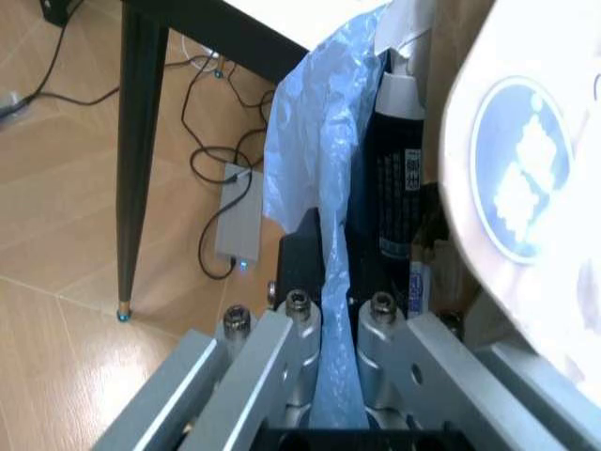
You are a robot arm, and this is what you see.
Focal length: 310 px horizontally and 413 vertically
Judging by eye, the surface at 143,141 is four hundred seventeen millimetres from the camera.
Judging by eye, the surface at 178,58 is one thousand one hundred forty-one millimetres from the camera.
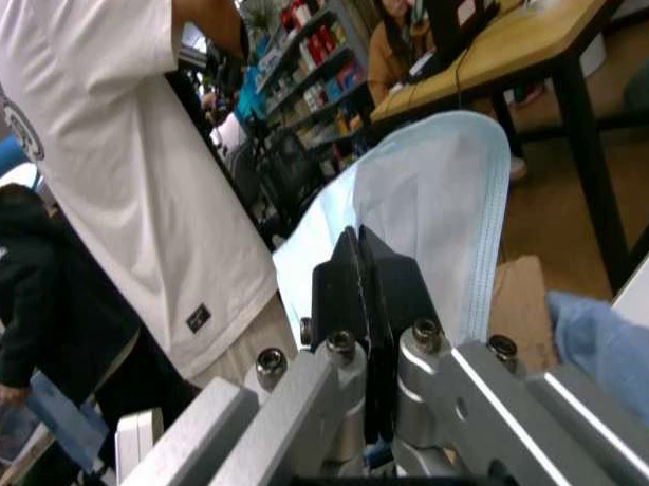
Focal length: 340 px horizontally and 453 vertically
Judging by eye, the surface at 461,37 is one thousand three hundred sixty millimetres from the camera.
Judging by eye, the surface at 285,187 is three thousand seventy-three millimetres from the camera.
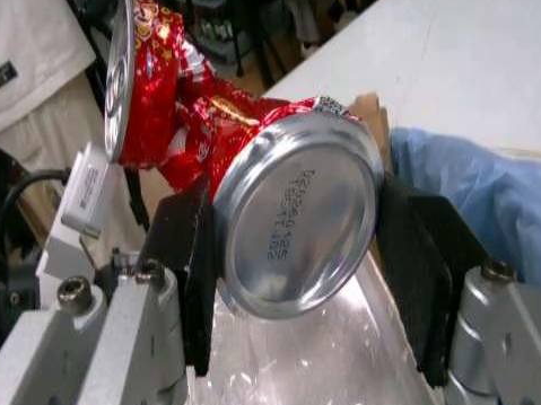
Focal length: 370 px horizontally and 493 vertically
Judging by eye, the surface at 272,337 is two hundred ninety-eight millimetres from the camera.
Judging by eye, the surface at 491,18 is four hundred fifty-seven millimetres from the camera.
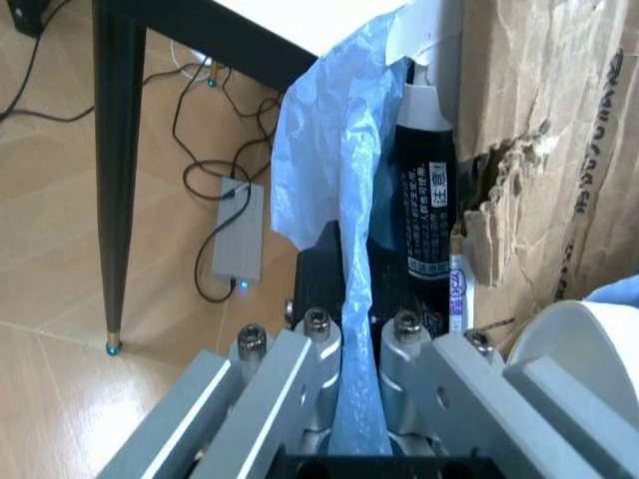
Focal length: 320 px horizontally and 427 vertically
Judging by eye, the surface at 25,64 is nine hundred thirty-seven millimetres from the camera.
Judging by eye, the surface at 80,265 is seven hundred ninety-seven millimetres from the camera.
